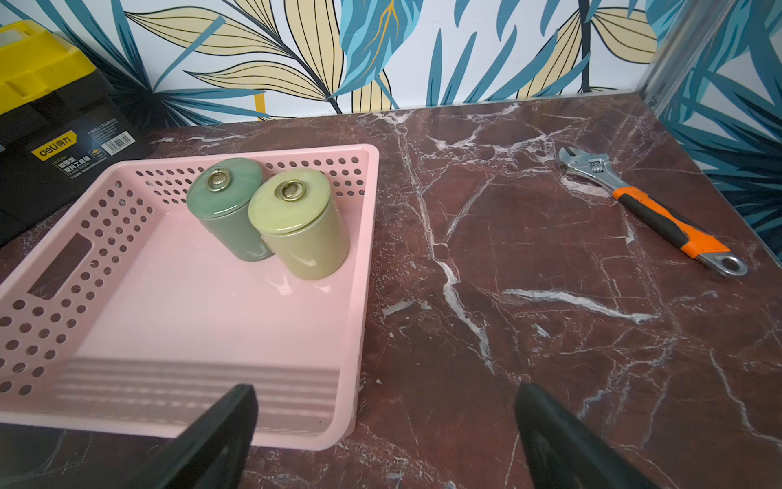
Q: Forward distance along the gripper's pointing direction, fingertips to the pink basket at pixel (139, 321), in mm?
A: 172 mm from the fingertips.
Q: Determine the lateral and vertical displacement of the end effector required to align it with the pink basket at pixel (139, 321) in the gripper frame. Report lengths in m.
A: The gripper should go 0.275 m left and 0.124 m down.
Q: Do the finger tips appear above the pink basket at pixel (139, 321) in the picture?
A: No.
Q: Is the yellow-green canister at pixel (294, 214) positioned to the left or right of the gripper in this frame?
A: I'm going with left.
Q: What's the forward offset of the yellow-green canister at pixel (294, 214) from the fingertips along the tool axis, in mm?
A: 162 mm ahead.
